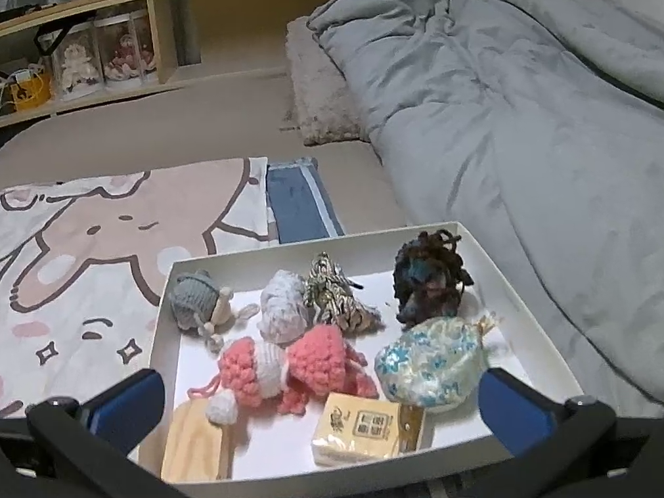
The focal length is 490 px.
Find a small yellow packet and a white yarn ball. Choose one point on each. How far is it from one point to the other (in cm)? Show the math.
Small yellow packet: at (357, 430), depth ≈ 33.2 cm
White yarn ball: at (282, 312), depth ≈ 42.8 cm
Difference in the image plane ≈ 9.5 cm
Depth difference = 42.8 − 33.2 = 9.6 cm
Distance = √(difference in the image plane² + depth difference²) = √(9.5² + 9.6²) = 13.5 cm
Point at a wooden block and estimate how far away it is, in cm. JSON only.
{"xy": [195, 449], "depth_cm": 32.8}
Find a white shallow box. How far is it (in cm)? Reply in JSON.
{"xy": [533, 315], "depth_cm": 40.4}
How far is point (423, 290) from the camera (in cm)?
43.2
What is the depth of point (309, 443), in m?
0.356
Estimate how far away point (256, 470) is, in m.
0.337
